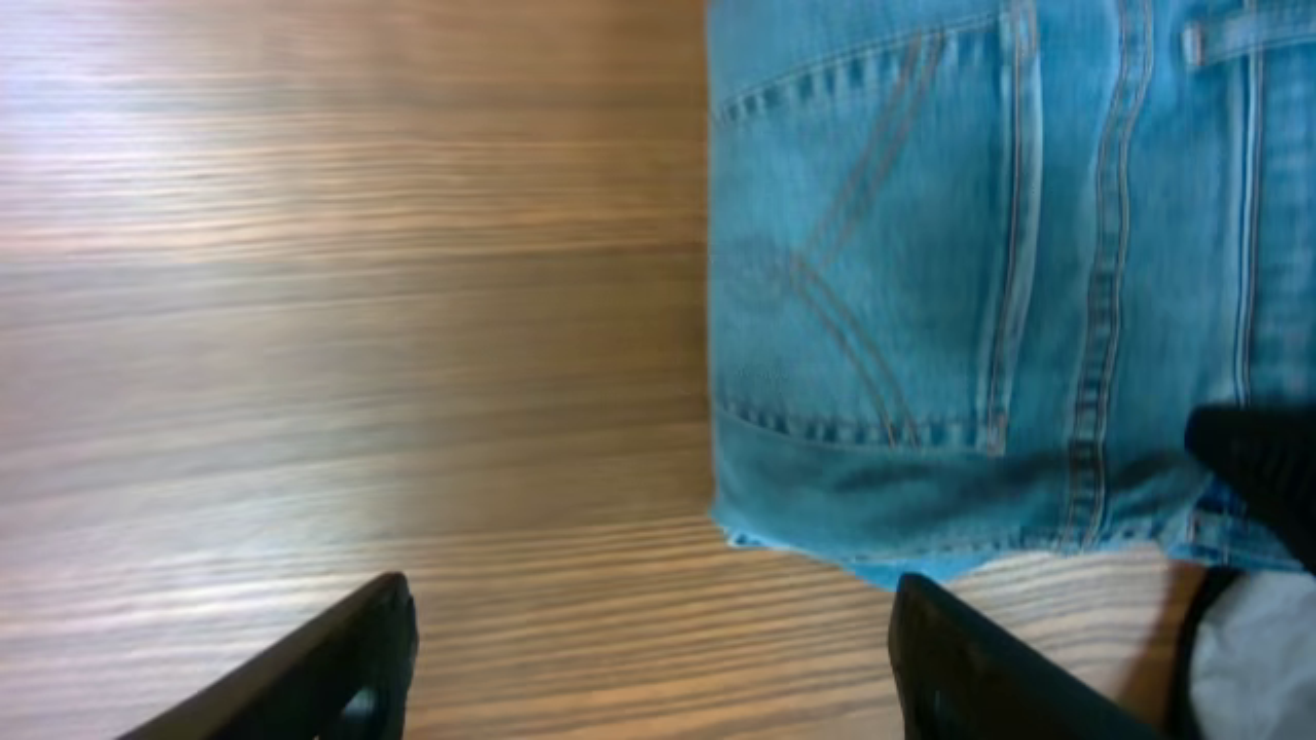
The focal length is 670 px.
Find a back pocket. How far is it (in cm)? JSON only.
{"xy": [879, 146], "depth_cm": 23.7}
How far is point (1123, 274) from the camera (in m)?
0.241
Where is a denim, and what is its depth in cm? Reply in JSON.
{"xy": [1012, 171], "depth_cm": 23.7}
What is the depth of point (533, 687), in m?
0.324
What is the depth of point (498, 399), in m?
0.276
